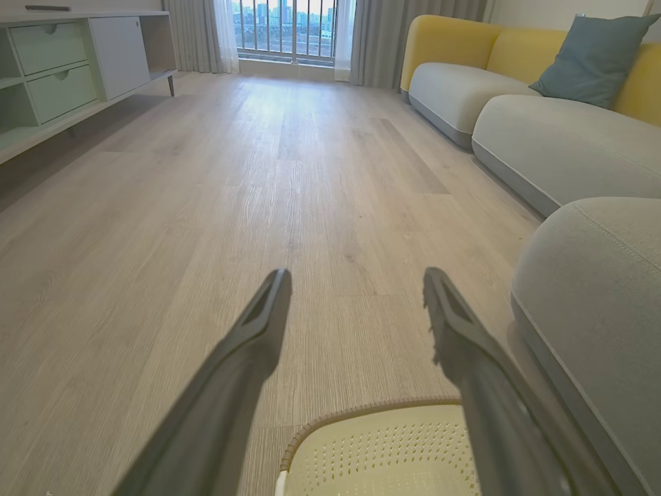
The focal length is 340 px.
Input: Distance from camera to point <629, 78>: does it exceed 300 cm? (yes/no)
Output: No.
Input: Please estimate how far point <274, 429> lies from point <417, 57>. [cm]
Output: The distance is about 279.5 cm.
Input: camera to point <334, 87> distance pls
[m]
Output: Close to 3.031 m.
